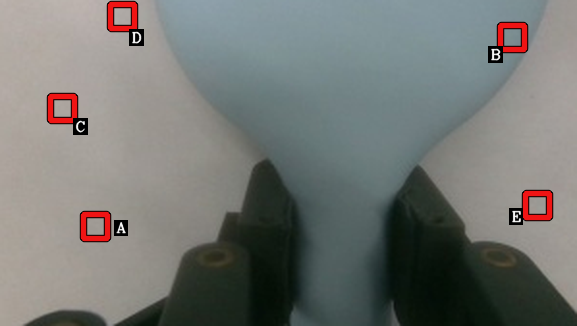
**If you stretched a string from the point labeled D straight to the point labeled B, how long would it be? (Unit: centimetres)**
Roughly 9.3 centimeters.

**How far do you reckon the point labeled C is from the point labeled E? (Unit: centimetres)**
Roughly 12.9 centimeters.

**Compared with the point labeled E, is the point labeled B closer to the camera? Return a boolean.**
True

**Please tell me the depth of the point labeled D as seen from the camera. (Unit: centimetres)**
Roughly 11.1 centimeters.

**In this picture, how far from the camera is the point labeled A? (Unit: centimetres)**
Roughly 11.5 centimeters.

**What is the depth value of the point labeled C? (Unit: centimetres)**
Roughly 11.3 centimeters.

